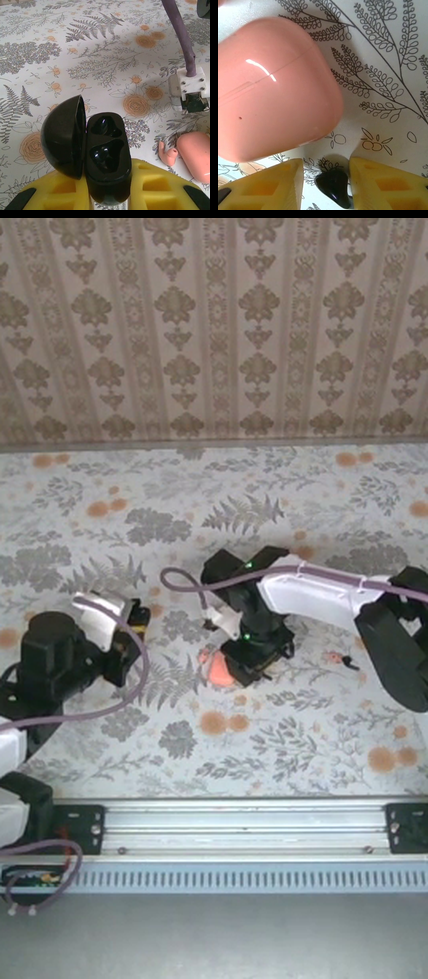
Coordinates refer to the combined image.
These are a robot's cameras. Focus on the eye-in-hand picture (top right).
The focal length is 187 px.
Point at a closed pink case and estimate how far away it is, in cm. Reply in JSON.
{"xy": [257, 91], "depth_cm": 5.4}
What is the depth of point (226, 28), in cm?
6.8
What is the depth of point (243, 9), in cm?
6.4
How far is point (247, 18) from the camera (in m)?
0.065
